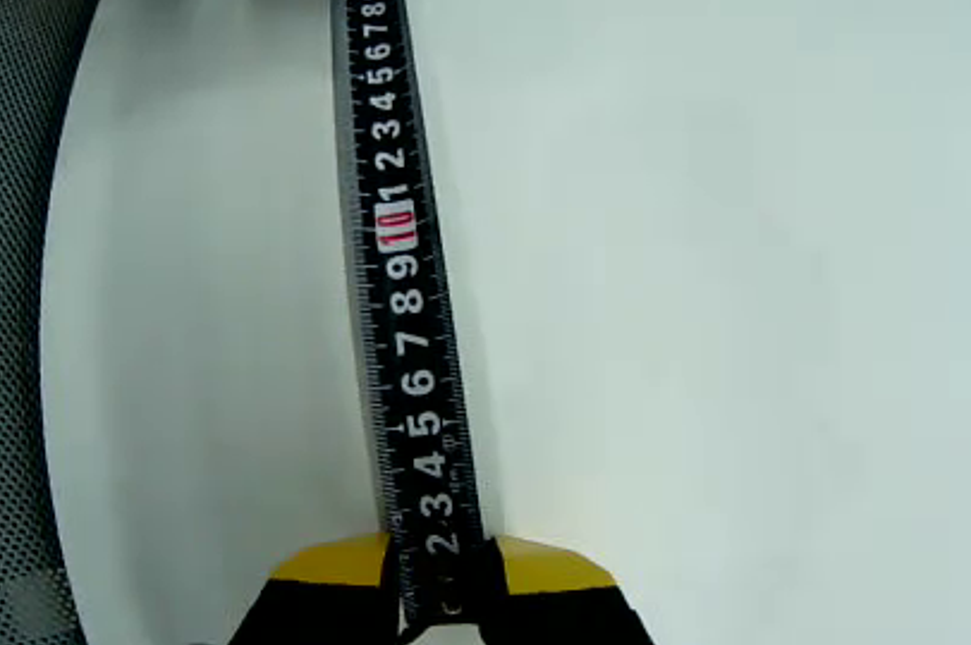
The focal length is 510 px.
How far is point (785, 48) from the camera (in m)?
0.152
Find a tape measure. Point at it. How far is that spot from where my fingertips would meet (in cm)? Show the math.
Where the fingertips would meet: at (448, 532), depth ≈ 12.5 cm
Tape measure: at (400, 295), depth ≈ 12.7 cm
Forward = object depth − fingertip depth = 12.7 − 12.5 = 0.2 cm
Right of the fingertips ≈ -1.2 cm
Down from the fingertips ≈ -6.3 cm
Straight-line distance = √(forward² + right² + down²) = √(0.2² + (-1.2)² + (-6.3)²) = 6.4 cm
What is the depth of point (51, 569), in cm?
13.4
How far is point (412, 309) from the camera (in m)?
0.126
